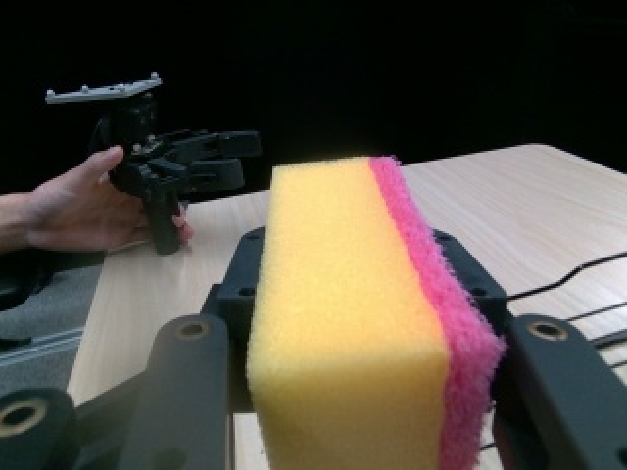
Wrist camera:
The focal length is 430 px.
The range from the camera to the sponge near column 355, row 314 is 5.6 centimeters.
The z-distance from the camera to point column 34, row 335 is 128.5 centimeters.
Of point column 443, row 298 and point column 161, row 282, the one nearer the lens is point column 443, row 298.
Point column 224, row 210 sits 49.7 centimeters from the camera.
